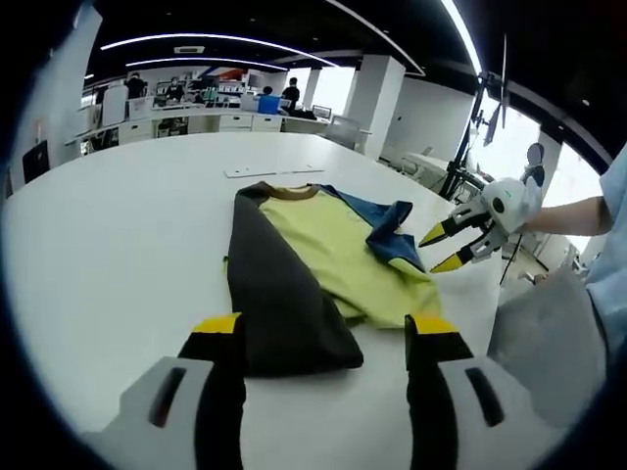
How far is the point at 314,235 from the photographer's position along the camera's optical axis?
1.024 feet

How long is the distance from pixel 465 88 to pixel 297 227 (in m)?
5.287

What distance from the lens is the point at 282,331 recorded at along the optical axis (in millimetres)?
150

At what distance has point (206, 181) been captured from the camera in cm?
39.1

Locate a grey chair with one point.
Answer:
(549, 333)

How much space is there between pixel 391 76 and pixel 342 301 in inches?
190.48

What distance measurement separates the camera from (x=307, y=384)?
13.7 cm

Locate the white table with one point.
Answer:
[118, 255]

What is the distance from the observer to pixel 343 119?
2.806 m

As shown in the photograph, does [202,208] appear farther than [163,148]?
No

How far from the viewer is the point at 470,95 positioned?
299.9cm

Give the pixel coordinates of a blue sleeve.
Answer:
[392, 230]

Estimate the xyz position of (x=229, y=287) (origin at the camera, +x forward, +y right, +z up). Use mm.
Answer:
(194, -97, -59)

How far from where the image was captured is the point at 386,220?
321 millimetres

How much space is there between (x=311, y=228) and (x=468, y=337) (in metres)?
0.292

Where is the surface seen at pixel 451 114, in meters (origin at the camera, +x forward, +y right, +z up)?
(3.522, 2.952, 2.682)

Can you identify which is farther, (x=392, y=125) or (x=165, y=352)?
(x=392, y=125)

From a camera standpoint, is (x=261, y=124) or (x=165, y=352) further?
(x=261, y=124)

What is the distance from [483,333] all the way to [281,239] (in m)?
0.325

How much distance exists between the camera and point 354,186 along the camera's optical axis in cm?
56.1
